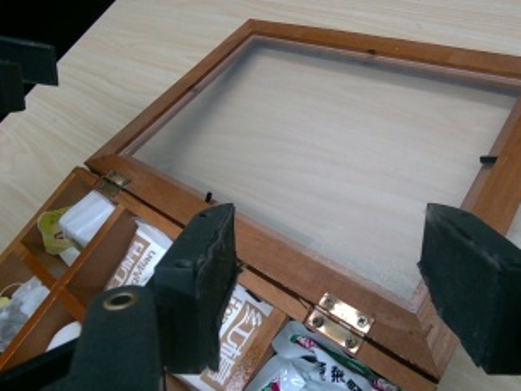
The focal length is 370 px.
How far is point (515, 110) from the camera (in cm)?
20.4
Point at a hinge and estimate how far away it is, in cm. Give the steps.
Position in the image: (335, 320)
Opposite edges: (313, 310), (365, 337)
Size in the image = √((365 - 313)² + (337 - 310)²) = 59 px
True size ≈ 2.4 cm
Depth = focal length × true size / size in the image = 370 × 2.4 / 59 = 15.1 cm
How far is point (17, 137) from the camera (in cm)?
40.5
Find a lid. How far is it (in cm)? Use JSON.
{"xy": [330, 128], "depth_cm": 26.6}
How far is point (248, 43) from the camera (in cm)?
31.8
